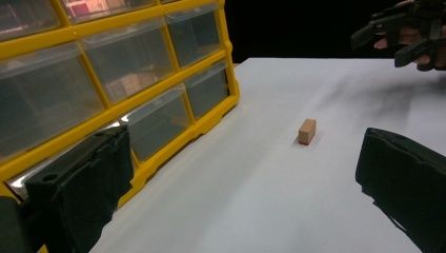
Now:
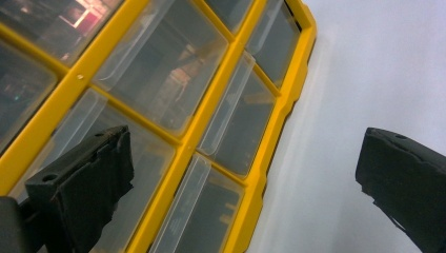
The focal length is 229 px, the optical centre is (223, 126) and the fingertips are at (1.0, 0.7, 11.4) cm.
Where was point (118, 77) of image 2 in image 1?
[96, 46]
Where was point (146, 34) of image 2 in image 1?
[126, 35]
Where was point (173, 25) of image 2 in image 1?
[145, 42]
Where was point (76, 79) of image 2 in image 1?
[71, 32]
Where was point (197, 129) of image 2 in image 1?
[125, 106]
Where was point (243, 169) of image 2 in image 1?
[143, 156]
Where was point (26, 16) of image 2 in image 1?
out of view
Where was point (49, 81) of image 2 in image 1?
[54, 23]
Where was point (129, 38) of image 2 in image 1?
[115, 32]
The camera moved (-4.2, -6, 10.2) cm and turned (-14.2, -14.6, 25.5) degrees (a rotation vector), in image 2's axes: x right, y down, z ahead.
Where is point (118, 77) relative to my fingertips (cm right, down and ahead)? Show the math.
Same point in image 1: (96, 46)
Lens distortion: small
With the camera's turn undone = (96, 46) rotated by (14.2, 14.6, -25.5) degrees = (123, 43)
Disparity in y = 43 - 77 = -34 px
Pixels from centre = 43 - 126 = -83 px
Depth = (focal length * move down - pixels from centre * move ahead) / disparity = (229 * (-6) - (-83) * 10.2) / (-34) = (-1374 - (-846.6)) / (-34) = -527.4 / (-34) = 15.5 cm
Right of the camera = (x - centre x) * depth / focal length = (118 - 223) * 15.5 / 229 = -7.1 cm
Down from the camera = (y - centre y) * depth / focal length = (77 - 126) * 15.5 / 229 = -3.3 cm
Offset = (right, down, depth) - fingertips = (-7.1, -3.3, 15.5) - (1.0, 0.7, 11.4) = (-8.1, -4.0, 4.1) cm
Between the fingers? no
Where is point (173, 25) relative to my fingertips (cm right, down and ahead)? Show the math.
Same point in image 1: (145, 42)
Lens distortion: small
With the camera's turn undone = (145, 42) rotated by (14.2, 14.6, -25.5) degrees = (158, 14)
Disparity in x = 158 - 173 = -15 px
Pixels from centre = 158 - 223 = -65 px
Depth = (focal length * move right - pixels from centre * move ahead) / disparity = (229 * (-4.2) - (-65) * 10.2) / (-15) = (-961.8 - (-663)) / (-15) = -298.8 / (-15) = 19.9 cm
Right of the camera = (x - centre x) * depth / focal length = (173 - 223) * 19.9 / 229 = -4.3 cm
Down from the camera = (y - centre y) * depth / focal length = (25 - 126) * 19.9 / 229 = -8.8 cm
Offset = (right, down, depth) - fingertips = (-4.3, -8.8, 19.9) - (1.0, 0.7, 11.4) = (-5.3, -9.5, 8.5) cm
Between the fingers? no
